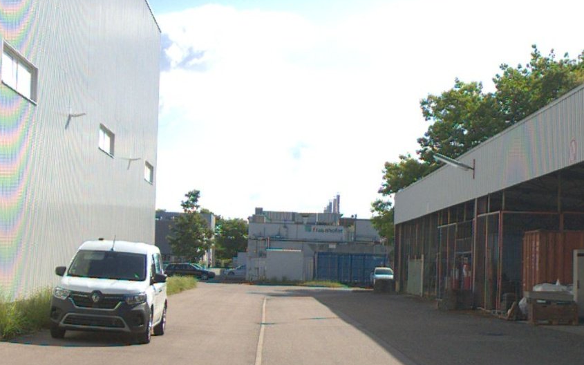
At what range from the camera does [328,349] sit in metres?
20.5

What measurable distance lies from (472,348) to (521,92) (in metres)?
55.0

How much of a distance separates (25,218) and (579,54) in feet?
177

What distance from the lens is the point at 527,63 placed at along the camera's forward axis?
254 ft

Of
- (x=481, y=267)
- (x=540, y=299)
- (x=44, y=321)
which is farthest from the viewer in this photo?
(x=481, y=267)

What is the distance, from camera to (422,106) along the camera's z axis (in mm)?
78212

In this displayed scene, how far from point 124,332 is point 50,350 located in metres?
2.29

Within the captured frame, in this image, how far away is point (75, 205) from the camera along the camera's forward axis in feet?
130

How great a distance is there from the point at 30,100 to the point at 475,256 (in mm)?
16678

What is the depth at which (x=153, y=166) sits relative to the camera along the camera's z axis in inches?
2568

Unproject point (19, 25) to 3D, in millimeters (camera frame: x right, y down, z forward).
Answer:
(-7331, -4005, 30499)

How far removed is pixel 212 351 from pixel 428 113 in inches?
2335

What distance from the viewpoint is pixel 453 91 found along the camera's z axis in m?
76.4

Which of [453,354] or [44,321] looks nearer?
[453,354]

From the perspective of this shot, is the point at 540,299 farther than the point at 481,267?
No

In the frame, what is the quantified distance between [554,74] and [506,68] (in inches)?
327

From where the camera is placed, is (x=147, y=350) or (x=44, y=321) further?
(x=44, y=321)

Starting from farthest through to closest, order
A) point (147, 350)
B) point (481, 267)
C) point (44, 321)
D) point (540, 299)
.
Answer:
point (481, 267)
point (540, 299)
point (44, 321)
point (147, 350)

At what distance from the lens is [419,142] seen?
2812 inches

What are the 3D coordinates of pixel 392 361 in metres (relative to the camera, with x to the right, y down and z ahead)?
(1.64, 2.78, 18.08)

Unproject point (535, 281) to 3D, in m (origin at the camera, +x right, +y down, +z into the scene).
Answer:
(7.55, 2.91, 34.39)

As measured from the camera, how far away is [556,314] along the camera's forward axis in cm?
2958

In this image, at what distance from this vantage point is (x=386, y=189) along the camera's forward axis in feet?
253
